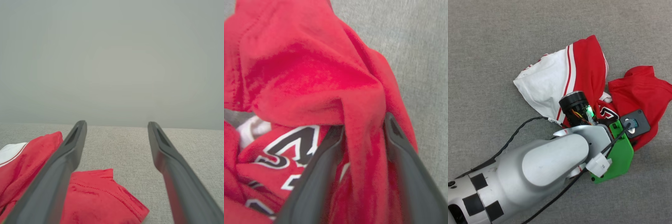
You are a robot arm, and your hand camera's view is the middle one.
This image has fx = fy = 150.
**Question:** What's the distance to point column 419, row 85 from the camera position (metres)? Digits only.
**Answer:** 0.146

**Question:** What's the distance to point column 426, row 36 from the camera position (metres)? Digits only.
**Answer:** 0.161

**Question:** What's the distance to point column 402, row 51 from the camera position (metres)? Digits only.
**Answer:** 0.158

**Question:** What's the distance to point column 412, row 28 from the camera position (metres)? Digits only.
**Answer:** 0.164

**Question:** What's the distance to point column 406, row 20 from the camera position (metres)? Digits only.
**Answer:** 0.168

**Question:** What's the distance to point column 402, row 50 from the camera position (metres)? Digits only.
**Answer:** 0.158

